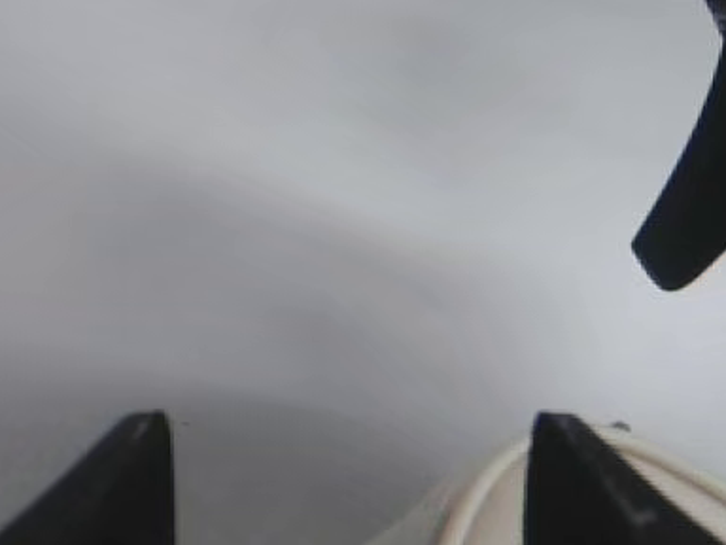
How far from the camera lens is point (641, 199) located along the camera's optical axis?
417 millimetres

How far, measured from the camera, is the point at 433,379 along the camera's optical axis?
35.1cm

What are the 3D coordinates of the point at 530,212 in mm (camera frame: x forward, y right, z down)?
(398, 71, -26)

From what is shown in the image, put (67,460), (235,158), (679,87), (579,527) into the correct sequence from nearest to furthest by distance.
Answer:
(579,527)
(67,460)
(235,158)
(679,87)

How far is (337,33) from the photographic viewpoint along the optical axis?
16.28 inches

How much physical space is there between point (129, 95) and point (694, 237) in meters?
0.23

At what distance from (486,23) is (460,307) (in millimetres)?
153

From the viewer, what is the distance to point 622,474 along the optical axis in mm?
101

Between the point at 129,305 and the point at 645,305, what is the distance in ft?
0.69

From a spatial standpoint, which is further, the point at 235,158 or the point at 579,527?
the point at 235,158

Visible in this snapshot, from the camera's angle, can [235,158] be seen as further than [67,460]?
Yes

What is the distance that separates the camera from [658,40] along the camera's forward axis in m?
0.47

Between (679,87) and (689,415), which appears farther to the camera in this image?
(679,87)

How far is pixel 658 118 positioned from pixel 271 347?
8.88 inches

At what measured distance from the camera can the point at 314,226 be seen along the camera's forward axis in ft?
1.20

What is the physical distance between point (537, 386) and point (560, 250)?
0.06 metres

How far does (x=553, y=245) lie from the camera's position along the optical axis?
0.39 meters

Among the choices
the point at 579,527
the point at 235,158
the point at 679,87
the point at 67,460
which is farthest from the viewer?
the point at 679,87

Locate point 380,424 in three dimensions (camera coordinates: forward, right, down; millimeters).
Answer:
(337, 6, 54)

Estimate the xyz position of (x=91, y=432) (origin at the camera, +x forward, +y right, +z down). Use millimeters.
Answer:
(307, -89, 53)

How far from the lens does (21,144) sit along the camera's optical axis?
0.35m

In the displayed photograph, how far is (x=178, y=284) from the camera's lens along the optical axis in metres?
0.34

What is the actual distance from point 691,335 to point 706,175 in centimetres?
17.4
